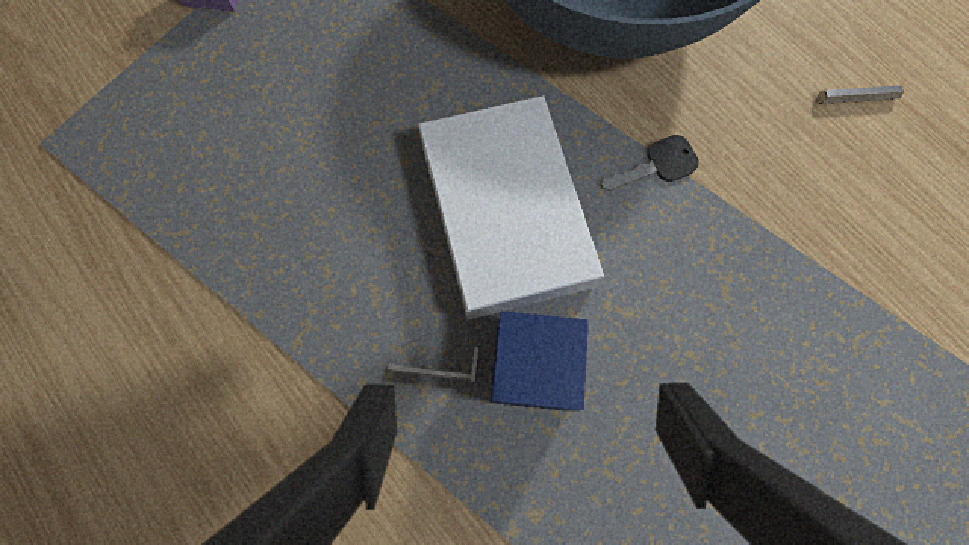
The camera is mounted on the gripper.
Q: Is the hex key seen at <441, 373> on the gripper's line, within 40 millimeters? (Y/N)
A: N
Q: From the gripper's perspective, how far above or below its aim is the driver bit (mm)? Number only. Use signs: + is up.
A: 92
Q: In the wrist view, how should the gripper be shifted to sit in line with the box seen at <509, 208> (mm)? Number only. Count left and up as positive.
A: [0, 35]
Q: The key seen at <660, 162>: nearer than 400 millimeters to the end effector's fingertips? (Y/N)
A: Y
